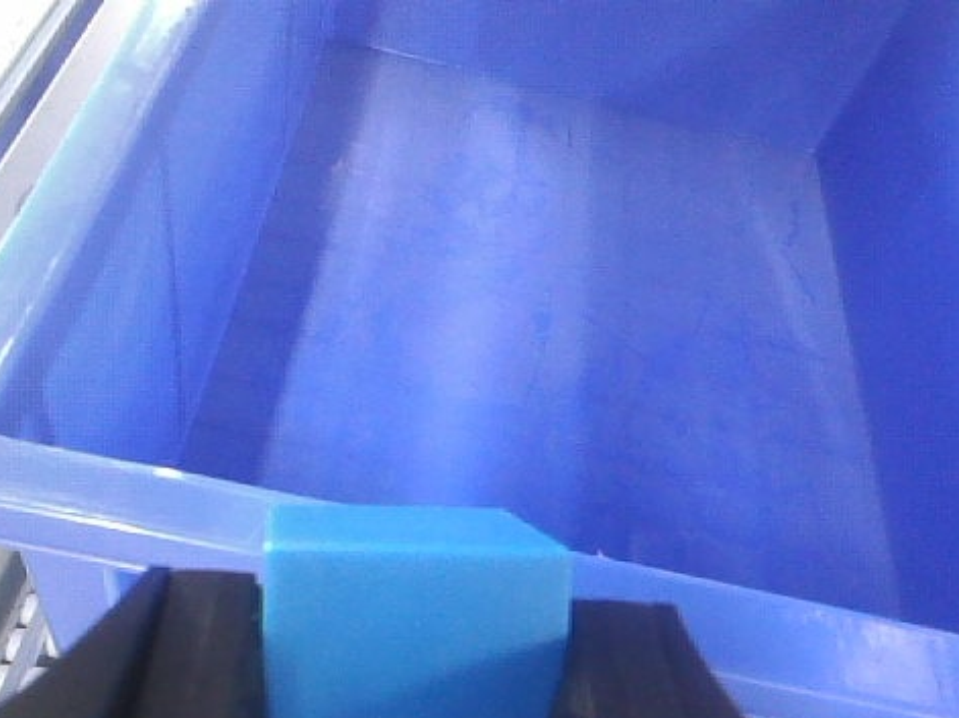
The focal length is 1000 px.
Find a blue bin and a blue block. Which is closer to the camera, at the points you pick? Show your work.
Blue bin: pixel (683, 283), depth ≈ 52.9 cm
Blue block: pixel (416, 621), depth ≈ 10.6 cm
Comparison: 10.6 < 52.9
Closer to the camera: blue block
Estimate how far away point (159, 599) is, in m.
0.112
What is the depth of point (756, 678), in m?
0.205
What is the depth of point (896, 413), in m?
0.464
